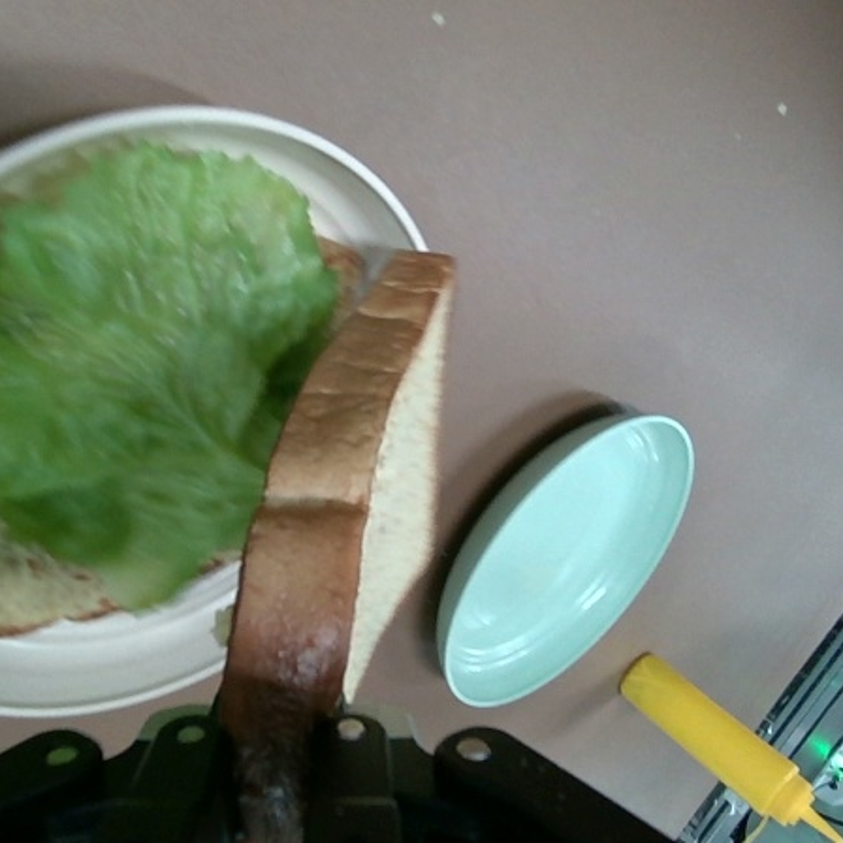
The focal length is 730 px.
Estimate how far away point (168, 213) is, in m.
0.185
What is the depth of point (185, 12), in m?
0.188
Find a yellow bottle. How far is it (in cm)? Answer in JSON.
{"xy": [729, 749], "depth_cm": 58.6}
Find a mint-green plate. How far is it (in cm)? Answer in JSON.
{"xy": [571, 540], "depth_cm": 44.6}
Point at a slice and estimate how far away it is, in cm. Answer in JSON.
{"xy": [339, 542], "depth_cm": 11.5}
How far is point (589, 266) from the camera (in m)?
0.336
